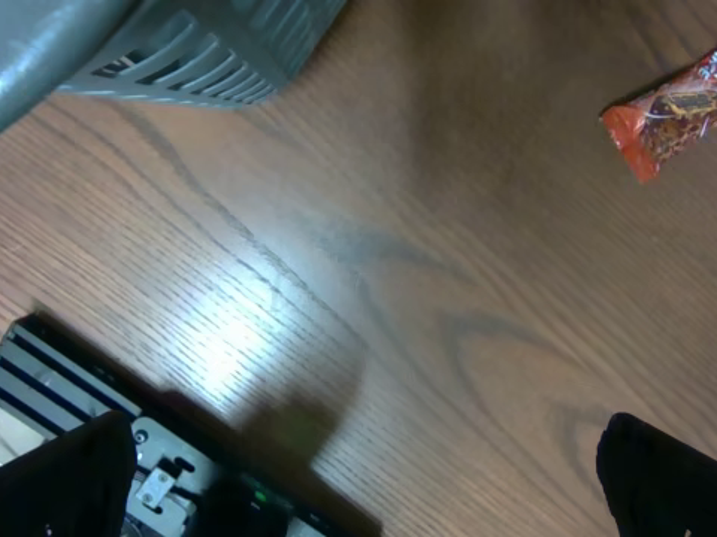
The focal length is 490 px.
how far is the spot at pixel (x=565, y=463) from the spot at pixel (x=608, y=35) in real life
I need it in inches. My estimate is 11.7 inches.
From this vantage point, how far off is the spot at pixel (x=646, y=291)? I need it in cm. Close to 33.1 centimetres.
